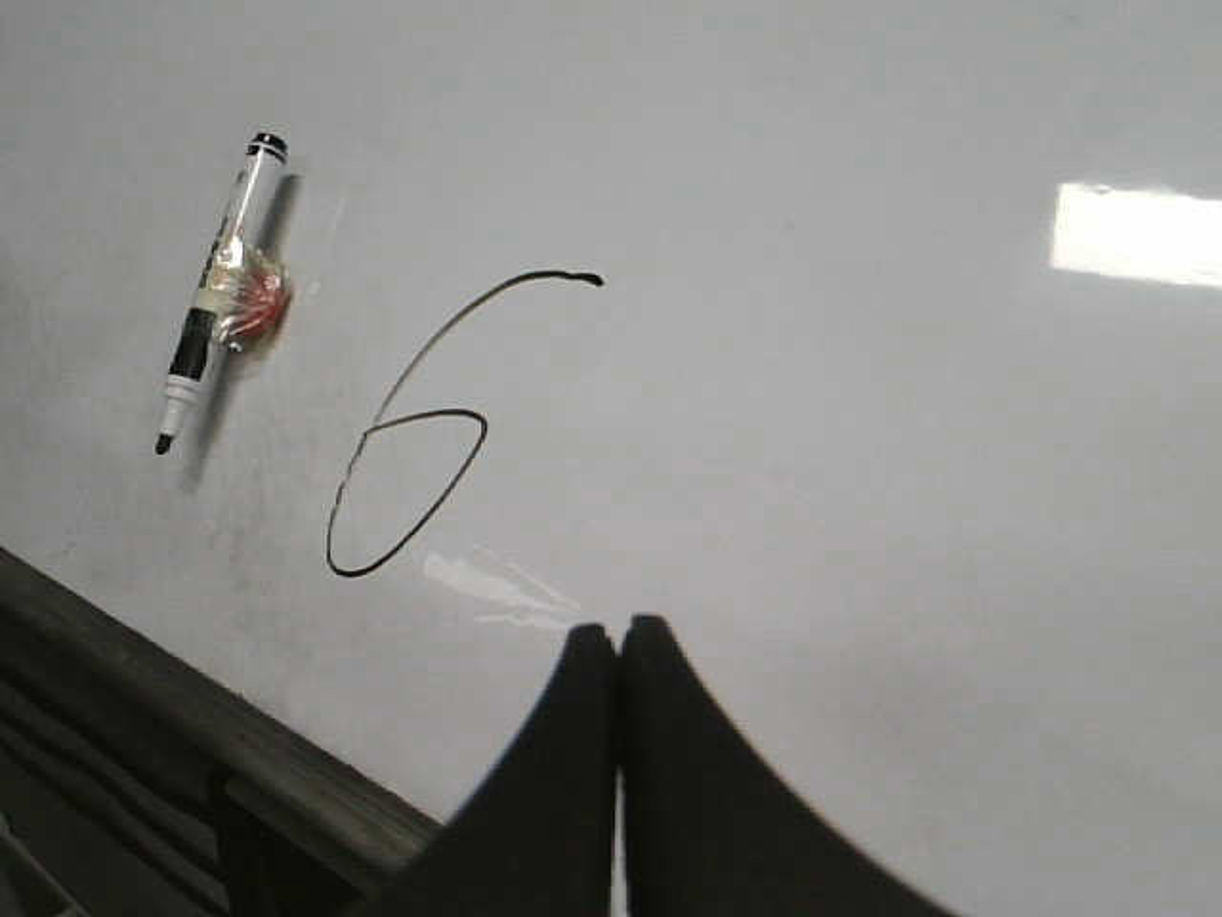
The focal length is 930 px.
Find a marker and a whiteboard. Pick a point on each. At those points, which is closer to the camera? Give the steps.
Marker: pixel (243, 224), depth ≈ 38.8 cm
Whiteboard: pixel (898, 459), depth ≈ 24.9 cm
Depths: 24.9 < 38.8
Closer to the camera: whiteboard
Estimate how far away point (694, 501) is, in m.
0.28
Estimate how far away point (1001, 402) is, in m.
0.24
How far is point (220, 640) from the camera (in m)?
0.35
